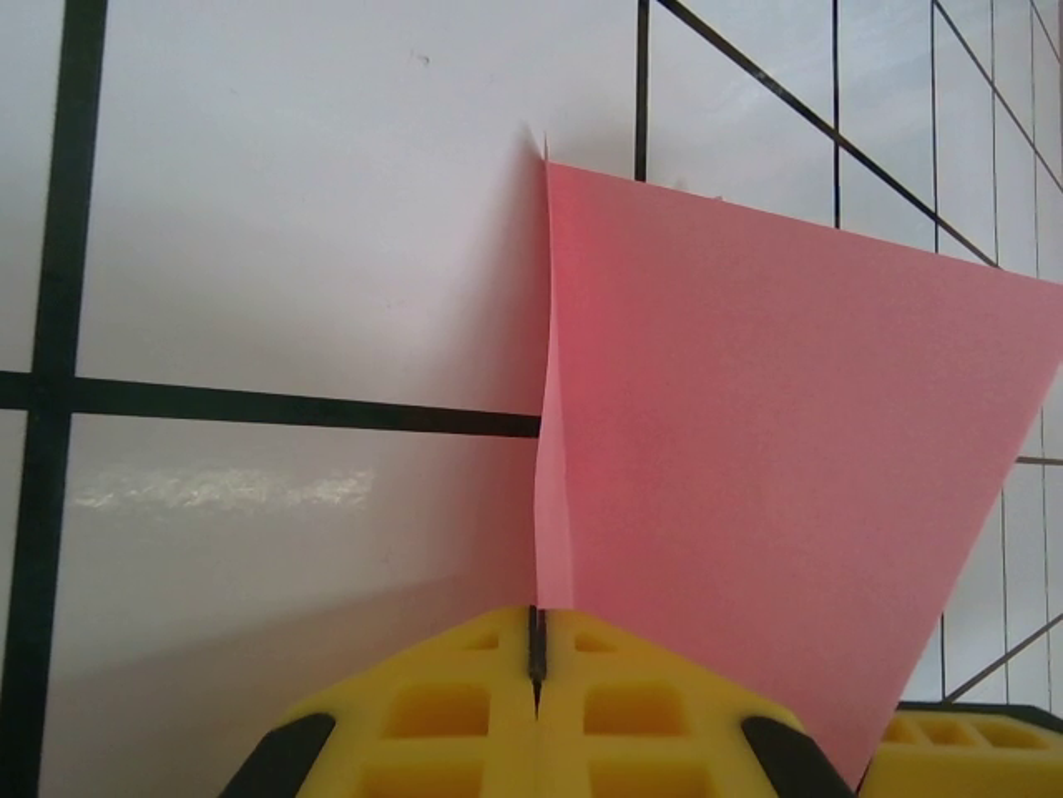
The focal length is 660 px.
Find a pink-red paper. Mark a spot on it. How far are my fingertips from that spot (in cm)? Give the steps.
Where the fingertips would meet: pixel (538, 642), depth ≈ 9.4 cm
Pink-red paper: pixel (791, 408), depth ≈ 11.2 cm
Forward = object depth - fingertip depth = 11.2 - 9.4 = 1.8 cm
Right of the fingertips ≈ 4.3 cm
Down from the fingertips ≈ -3.3 cm
Total distance = √(forward² + right² + down²) = √(1.8² + 4.3² + (-3.3)²) = 5.7 cm
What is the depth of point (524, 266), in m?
0.12
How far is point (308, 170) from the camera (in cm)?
9.1
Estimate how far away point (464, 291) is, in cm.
10.8
